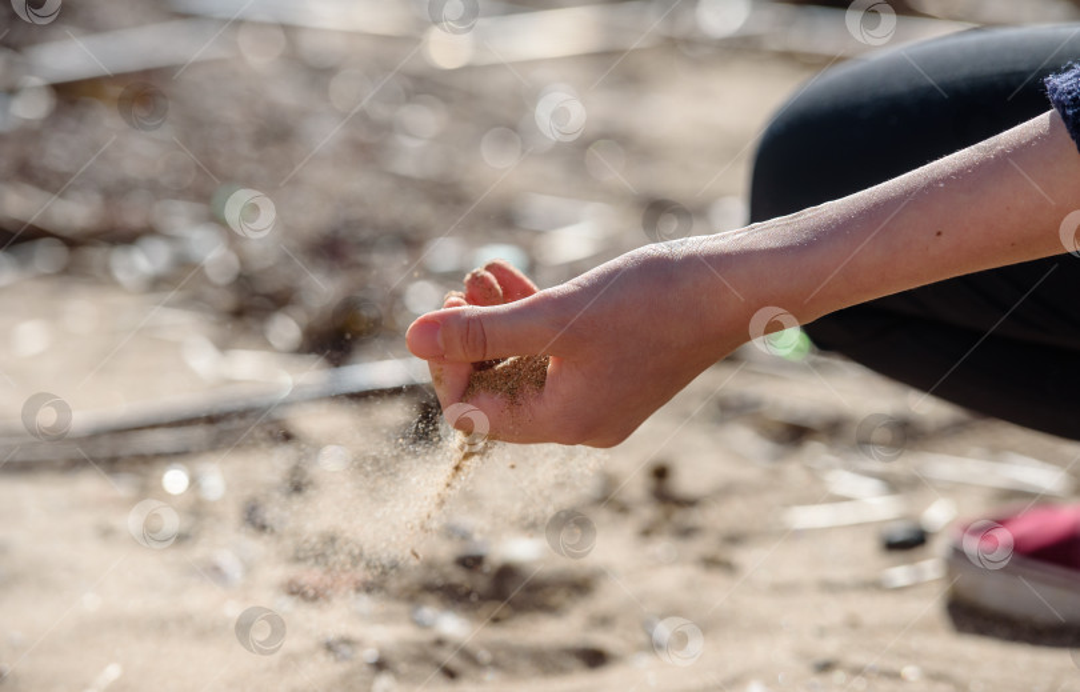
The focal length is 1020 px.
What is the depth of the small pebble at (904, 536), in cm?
235.0
